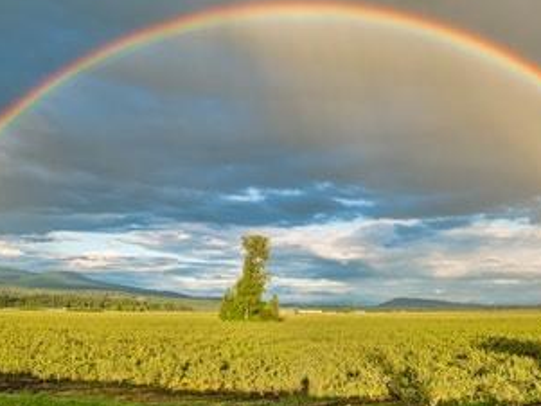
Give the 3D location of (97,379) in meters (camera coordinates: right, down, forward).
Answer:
(-7.97, 8.28, 32.84)

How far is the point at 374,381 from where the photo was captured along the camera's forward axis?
27.4 m

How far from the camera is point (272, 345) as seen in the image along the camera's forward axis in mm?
47294

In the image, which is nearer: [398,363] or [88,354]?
[398,363]

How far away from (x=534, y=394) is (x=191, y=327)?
5578cm

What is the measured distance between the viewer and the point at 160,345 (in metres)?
47.7

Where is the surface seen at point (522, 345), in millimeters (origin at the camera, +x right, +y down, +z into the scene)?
(17917, 10192, 47643)

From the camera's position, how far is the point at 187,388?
29543 mm

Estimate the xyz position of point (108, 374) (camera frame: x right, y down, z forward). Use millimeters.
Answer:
(-7584, 8150, 33313)

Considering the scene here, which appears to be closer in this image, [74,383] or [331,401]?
[331,401]

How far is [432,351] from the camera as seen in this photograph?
138 feet

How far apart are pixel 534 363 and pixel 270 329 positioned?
1788 inches

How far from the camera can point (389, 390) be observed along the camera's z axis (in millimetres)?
26673

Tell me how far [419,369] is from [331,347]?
13650 mm

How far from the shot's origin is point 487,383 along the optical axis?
2615 centimetres

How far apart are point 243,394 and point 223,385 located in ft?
7.25

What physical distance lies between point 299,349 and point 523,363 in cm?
1479

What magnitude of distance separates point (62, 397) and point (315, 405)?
9.10 metres

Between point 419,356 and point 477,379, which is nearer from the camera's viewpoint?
point 477,379

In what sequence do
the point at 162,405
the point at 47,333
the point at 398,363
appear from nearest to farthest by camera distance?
1. the point at 162,405
2. the point at 398,363
3. the point at 47,333

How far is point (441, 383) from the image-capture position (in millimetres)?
25861

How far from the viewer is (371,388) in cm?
2647

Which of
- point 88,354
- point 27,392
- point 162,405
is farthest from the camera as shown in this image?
point 88,354
